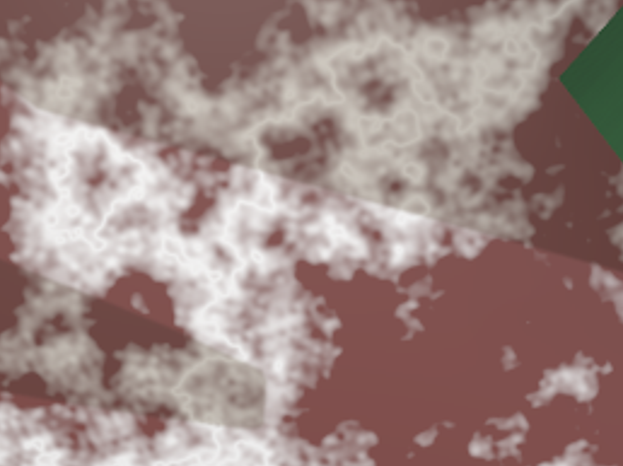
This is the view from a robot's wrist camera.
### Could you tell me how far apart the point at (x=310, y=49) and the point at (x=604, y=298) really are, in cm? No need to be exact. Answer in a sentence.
In the real scene, the point at (x=310, y=49) and the point at (x=604, y=298) are separated by 5 cm, point to point.

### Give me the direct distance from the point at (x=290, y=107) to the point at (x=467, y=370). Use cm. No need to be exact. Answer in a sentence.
The distance of the point at (x=290, y=107) from the point at (x=467, y=370) is about 4 cm.

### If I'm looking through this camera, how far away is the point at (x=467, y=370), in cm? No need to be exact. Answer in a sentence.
Seen from the camera, the point at (x=467, y=370) lies at a depth of 17 cm.

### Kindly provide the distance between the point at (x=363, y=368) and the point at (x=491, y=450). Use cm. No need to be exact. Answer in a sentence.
Measured in 3D, the distance from the point at (x=363, y=368) to the point at (x=491, y=450) is 2 cm.

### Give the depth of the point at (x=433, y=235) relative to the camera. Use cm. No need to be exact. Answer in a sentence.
Along the camera's viewing axis, the point at (x=433, y=235) is 16 cm out.

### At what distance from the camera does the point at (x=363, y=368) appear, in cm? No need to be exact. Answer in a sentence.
The point at (x=363, y=368) has a depth from the camera of 17 cm.

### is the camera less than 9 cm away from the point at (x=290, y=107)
No

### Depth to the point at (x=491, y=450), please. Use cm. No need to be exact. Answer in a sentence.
The distance between the lens and the point at (x=491, y=450) is 18 cm.

